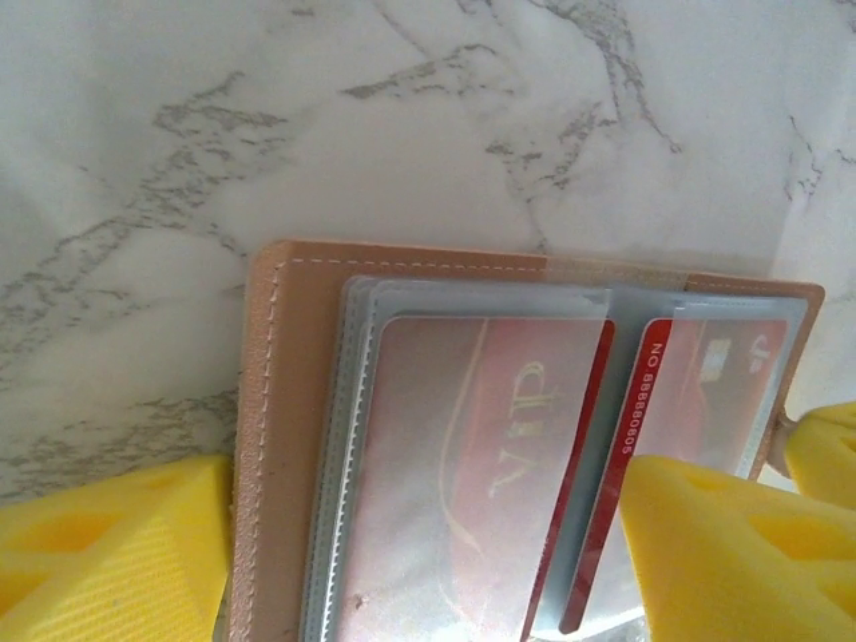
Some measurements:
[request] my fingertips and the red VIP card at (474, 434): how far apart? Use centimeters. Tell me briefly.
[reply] Estimated at 1.2 cm.
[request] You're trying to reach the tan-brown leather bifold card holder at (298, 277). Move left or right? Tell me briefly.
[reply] Left, that's it.
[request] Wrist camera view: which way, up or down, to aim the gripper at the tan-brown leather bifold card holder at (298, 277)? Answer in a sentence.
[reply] That's a move up.
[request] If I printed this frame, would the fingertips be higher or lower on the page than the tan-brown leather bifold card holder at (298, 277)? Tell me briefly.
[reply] The fingertips are lower in the frame.
